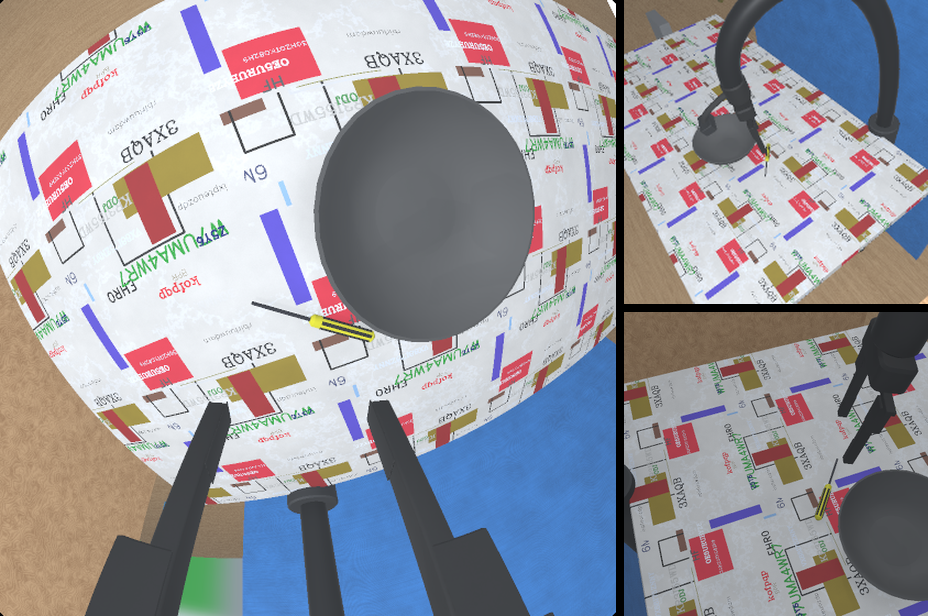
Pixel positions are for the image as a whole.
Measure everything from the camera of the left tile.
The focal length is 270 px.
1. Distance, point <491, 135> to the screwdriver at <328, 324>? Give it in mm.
roughly 215 millimetres
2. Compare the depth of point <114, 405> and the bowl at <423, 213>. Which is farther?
Looks like point <114, 405>.
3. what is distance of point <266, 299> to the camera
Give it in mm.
I'd estimate 233 millimetres.
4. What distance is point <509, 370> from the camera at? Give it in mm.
I'd say 315 millimetres.
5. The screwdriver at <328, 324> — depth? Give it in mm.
Depth: 236 millimetres.
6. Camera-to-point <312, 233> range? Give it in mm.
About 213 millimetres.
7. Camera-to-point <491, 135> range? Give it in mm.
Close to 146 millimetres.
